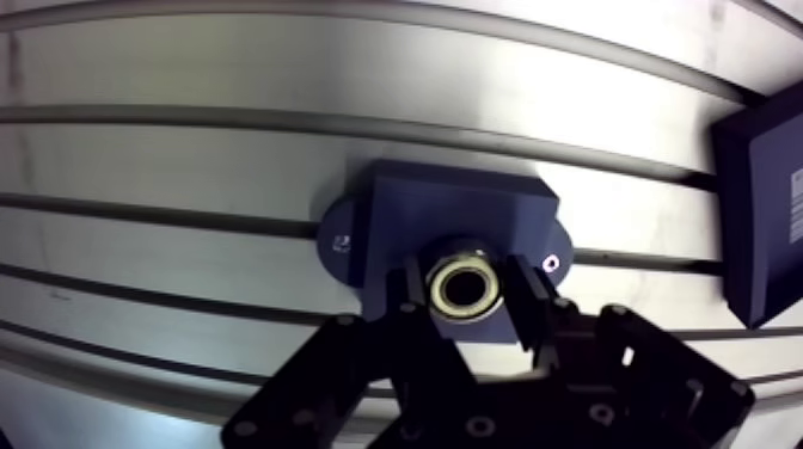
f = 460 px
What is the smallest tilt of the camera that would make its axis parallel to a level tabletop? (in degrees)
65
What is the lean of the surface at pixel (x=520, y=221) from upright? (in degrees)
84
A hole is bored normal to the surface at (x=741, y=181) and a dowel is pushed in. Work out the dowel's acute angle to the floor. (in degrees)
0
